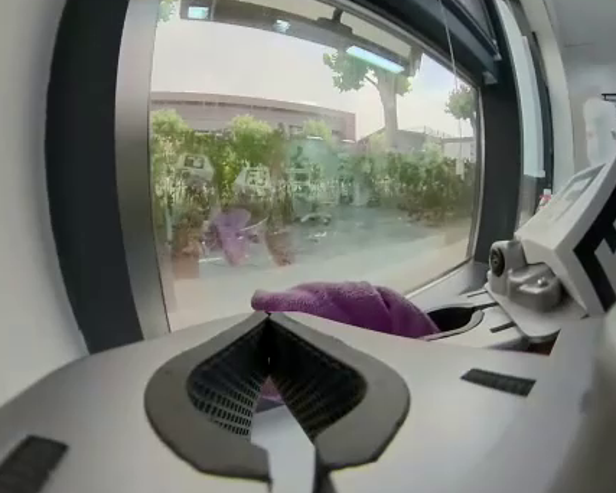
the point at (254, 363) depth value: 10 centimeters
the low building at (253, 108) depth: 24 centimeters
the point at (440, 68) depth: 42 centimeters
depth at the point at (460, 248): 66 centimeters
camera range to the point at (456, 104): 49 centimeters
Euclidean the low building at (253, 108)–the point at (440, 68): 53 centimeters
